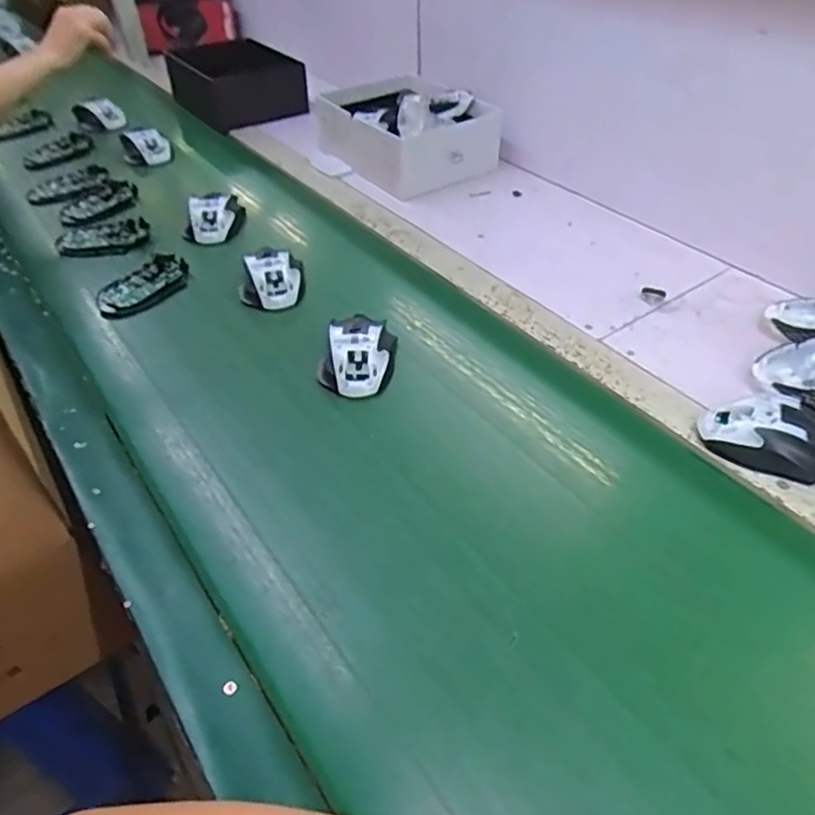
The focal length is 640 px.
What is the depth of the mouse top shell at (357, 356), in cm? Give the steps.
Edges: (357, 314), (357, 399)
Real size ≈ 8.5 cm
Size in pixels = 399 - 314 = 85 px
Depth = focal length · real size / size in pixels = 640 · 8.5 / 85 = 64.0 cm
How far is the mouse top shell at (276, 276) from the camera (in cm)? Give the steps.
Edges: (240, 288), (304, 288)
Real size ≈ 7.6 cm
Size in pixels = 304 - 240 = 64 px
Depth = focal length · real size / size in pixels = 640 · 7.6 / 64 = 76.0 cm
